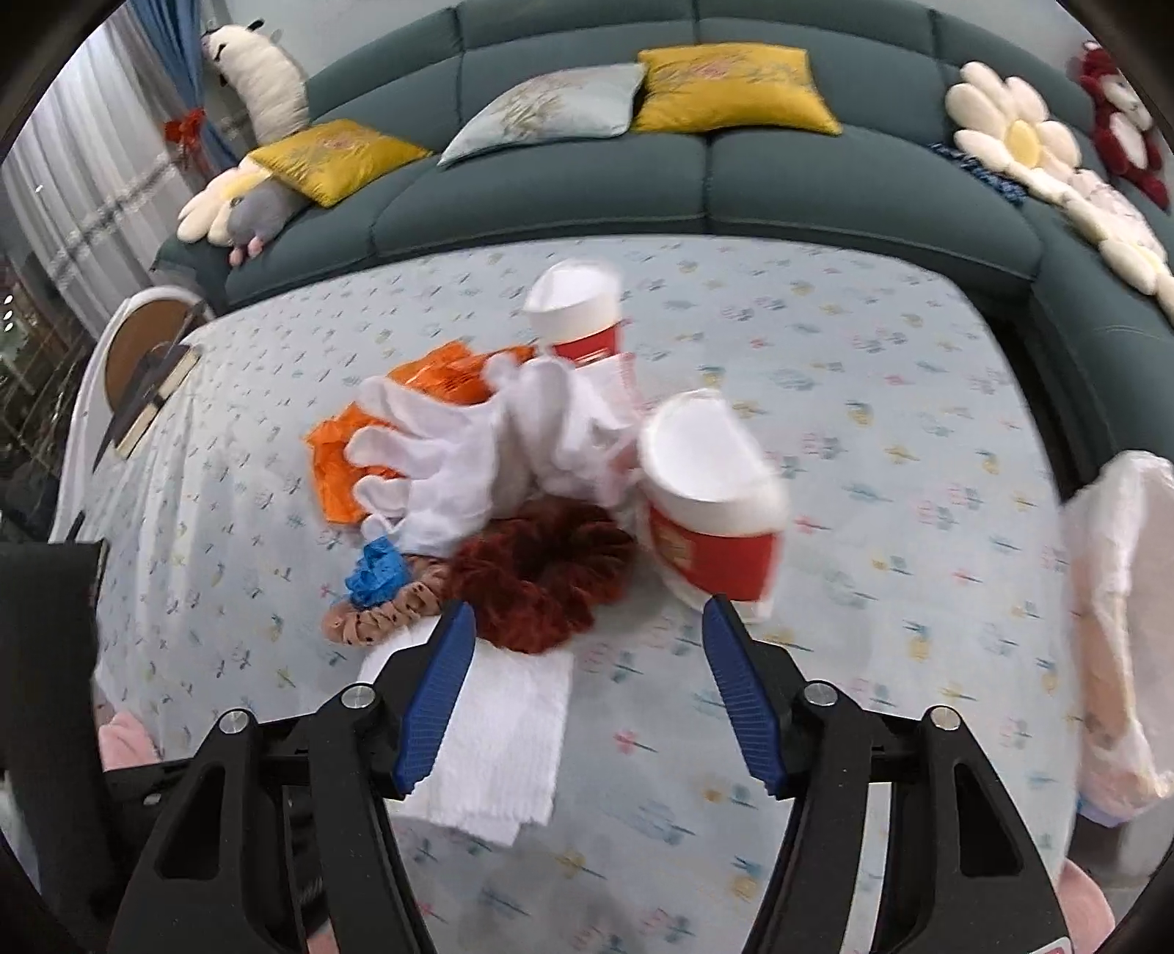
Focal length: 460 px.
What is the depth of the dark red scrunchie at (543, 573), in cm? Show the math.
Real size ≈ 6.5 cm
Opposite edges: (497, 521), (591, 626)
Apparent size = √((591 - 497)² + (626 - 521)²) = 141 px
Depth = focal length × real size / apparent size = 460 × 6.5 / 141 = 21.2 cm
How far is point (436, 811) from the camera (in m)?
0.162
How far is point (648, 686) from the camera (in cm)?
18.6
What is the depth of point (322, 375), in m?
0.364
